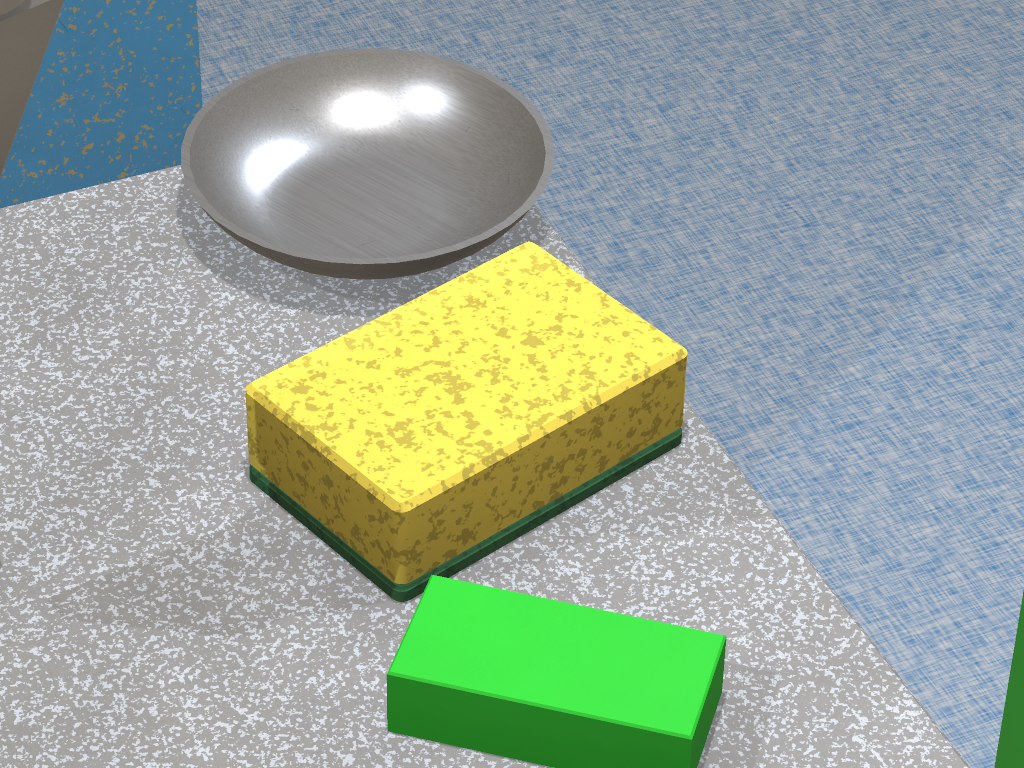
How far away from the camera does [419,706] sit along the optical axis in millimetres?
851

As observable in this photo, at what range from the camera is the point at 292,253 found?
986mm

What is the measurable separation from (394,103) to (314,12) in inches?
65.91

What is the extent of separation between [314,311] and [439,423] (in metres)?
0.115

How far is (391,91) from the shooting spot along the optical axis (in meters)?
1.077

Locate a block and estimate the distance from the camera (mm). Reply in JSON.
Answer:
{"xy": [553, 680], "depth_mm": 845}

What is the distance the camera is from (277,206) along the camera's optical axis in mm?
1045

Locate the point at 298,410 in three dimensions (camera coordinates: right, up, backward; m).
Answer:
(-0.063, -0.008, -0.910)

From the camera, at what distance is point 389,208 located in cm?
104.5

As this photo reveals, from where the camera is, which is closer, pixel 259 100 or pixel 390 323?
pixel 390 323

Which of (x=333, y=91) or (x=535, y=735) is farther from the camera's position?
(x=333, y=91)

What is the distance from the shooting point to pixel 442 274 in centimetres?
102.4

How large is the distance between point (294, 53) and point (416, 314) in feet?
5.774

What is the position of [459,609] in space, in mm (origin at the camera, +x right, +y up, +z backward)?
(-15, -63, -866)

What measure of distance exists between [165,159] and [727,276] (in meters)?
1.031

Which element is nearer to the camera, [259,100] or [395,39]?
[259,100]

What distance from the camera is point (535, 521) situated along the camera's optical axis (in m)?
0.925

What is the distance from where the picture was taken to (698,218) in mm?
2502
